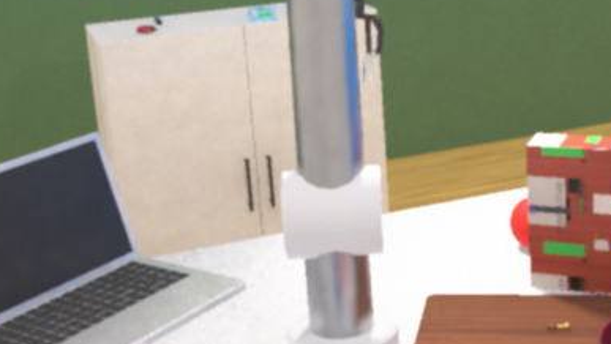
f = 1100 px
(1) between the point at 280,71 and the laptop at 49,265 which is further from camera
Solution: point at 280,71
(2) How far into the scene is the point at 18,221, counting from the camera? (in feet) Roughly is fine. Leave out the unit.
Solution: 5
(3) how far between the point at 316,89 and the point at 411,306
(in feet) Roughly is fine. Leave out the unit.
Solution: 1
(4) Of the point at 59,242 and the point at 133,213, which lies nearer to the camera?
Solution: point at 59,242
(5) Estimate how far from the lens the point at 332,60 is. (in feet) Roughly is fine. Leave out the unit.
Solution: 4
(6) what's the real distance the point at 332,60 to the point at 59,242
(in feet) Roughly is fine. Leave out the unit.
Solution: 2
